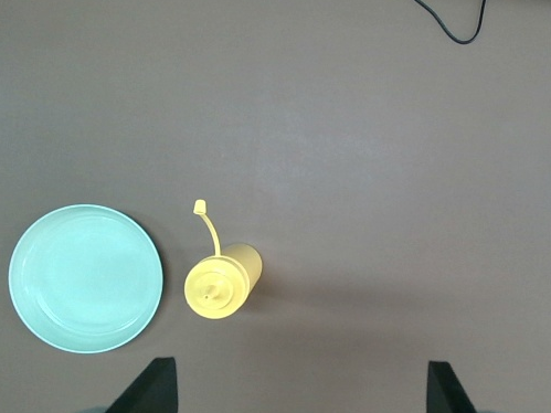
> Could you tell me whether the blue plate would fit into a gap 29 cm wide?
A: Yes
B: No
A
> the depth at the blue plate?
A: 23.1 cm
B: 91.2 cm
C: 57.7 cm
D: 36.5 cm
C
